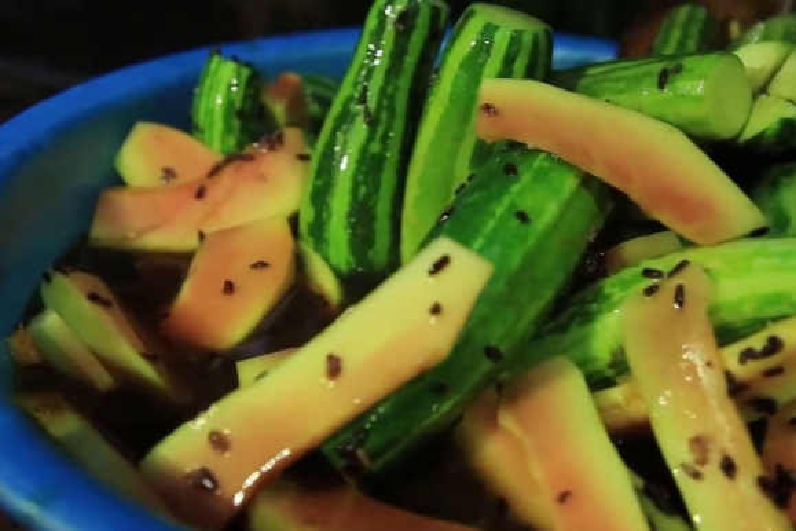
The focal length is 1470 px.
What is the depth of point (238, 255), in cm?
50.3
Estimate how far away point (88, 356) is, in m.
0.460
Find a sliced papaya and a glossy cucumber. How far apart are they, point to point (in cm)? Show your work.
Sliced papaya: at (622, 157), depth ~ 45.9 cm
Glossy cucumber: at (734, 299), depth ~ 44.3 cm
Difference across the image ~ 5.5 cm
Depth difference = 45.9 - 44.3 = 1.6 cm
Straight-line distance = sqrt(difference across the image**2 + depth difference**2) = sqrt(5.5**2 + 1.6**2) = 5.7 cm
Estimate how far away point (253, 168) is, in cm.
54.0
